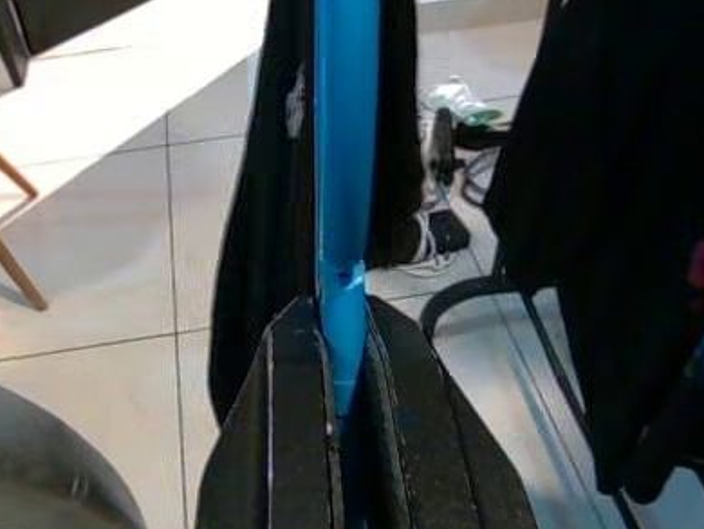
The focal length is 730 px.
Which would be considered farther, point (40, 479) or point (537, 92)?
point (537, 92)

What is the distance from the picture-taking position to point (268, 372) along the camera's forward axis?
0.08 m

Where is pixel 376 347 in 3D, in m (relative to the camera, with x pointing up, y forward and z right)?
(-0.009, 0.086, 0.003)

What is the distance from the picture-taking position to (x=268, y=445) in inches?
2.84

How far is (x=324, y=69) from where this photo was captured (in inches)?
3.00

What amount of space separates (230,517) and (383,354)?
0.087ft

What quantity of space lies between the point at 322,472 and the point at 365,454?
0.01 metres

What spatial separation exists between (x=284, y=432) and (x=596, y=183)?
0.64 meters

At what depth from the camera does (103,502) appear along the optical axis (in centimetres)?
52.2

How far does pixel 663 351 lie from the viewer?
2.208 feet

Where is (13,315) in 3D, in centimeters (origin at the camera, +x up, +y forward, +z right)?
(-8.6, 119.0, -57.7)

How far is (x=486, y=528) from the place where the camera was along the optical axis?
0.07m

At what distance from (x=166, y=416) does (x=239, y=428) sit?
3.495 ft

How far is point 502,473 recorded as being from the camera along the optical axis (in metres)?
0.07

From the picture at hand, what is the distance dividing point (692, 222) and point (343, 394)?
58.7 centimetres

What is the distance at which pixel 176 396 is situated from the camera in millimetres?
1106

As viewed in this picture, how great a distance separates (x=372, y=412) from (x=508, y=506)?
0.02 meters

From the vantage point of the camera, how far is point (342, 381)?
0.09 m

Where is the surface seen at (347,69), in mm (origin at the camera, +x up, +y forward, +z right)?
(20, 75, -1)
